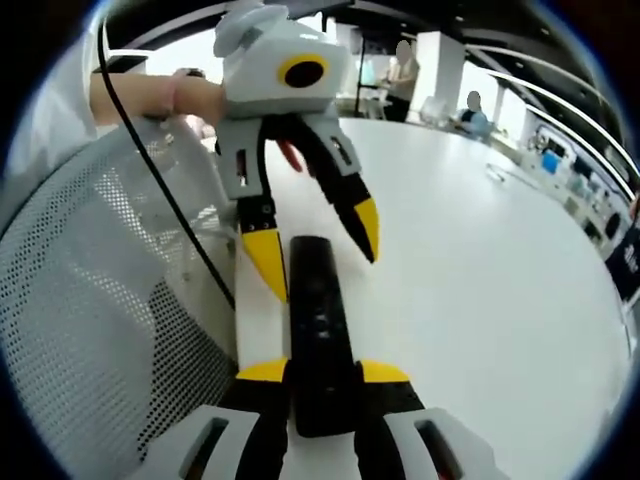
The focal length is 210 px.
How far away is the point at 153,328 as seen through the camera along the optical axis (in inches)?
4.56

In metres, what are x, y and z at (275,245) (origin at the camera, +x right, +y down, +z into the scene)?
(-0.027, -0.008, 0.127)

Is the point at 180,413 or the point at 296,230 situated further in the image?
the point at 296,230

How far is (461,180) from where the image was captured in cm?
32.8

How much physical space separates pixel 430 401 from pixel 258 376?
0.363 ft

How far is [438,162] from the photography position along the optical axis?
0.38 meters

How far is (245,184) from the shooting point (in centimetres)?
12.0

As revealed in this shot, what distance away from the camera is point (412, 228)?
217 mm

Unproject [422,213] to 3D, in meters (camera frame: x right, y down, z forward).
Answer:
(0.127, -0.055, 0.238)

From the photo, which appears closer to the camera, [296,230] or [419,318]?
[419,318]

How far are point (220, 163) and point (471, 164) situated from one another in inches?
23.31

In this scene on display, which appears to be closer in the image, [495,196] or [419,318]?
[419,318]

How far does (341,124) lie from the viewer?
556mm

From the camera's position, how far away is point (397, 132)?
0.54 meters

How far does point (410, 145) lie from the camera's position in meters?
0.45

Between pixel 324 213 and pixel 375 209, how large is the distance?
3.47 inches

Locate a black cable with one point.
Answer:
(164,195)

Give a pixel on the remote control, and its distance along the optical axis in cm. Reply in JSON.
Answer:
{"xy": [318, 330], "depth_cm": 11.6}

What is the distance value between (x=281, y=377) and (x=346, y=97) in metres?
2.38
